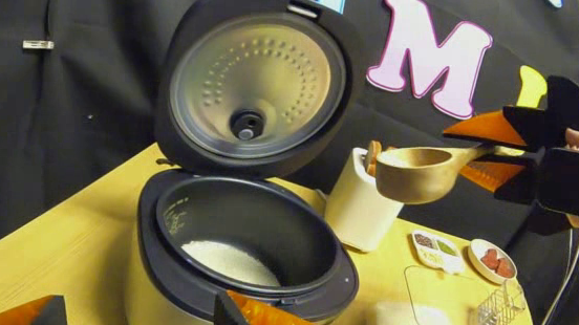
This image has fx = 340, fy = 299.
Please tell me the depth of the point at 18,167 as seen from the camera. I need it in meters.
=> 0.776
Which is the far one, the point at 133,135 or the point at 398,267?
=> point at 133,135
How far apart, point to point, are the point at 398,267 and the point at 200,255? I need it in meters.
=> 0.465
